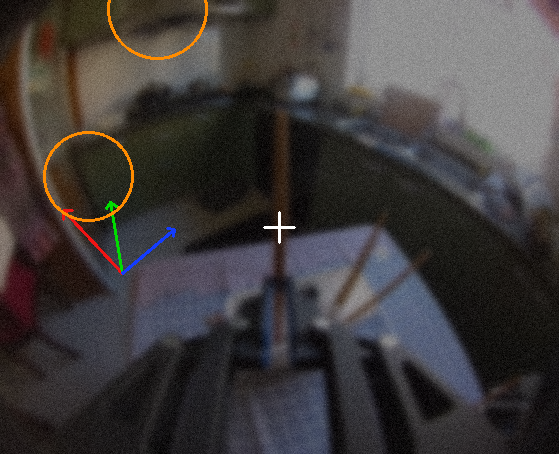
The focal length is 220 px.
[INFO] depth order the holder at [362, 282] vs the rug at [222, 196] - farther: rug
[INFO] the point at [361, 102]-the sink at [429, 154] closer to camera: sink at [429, 154]
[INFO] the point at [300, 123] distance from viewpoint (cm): 105.9
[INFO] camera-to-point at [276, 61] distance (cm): 151.2
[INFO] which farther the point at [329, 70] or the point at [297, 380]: point at [329, 70]
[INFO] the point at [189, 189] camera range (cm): 170.1
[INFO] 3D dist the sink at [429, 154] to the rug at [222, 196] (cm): 159.6
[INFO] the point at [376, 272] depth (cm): 41.6
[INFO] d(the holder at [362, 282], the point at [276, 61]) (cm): 204.2
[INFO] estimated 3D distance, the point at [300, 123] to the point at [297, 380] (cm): 112.7
